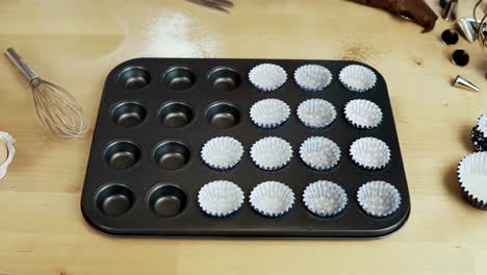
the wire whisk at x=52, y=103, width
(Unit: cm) About 5.2 centimetres
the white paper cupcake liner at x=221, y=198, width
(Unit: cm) About 5.6 centimetres
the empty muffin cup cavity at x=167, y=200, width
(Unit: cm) About 4.7 centimetres
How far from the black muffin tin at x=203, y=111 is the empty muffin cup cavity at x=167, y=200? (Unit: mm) About 137 millimetres
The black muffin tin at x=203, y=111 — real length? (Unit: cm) About 39.9 centimetres
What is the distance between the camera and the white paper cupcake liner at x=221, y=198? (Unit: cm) About 106.0 centimetres
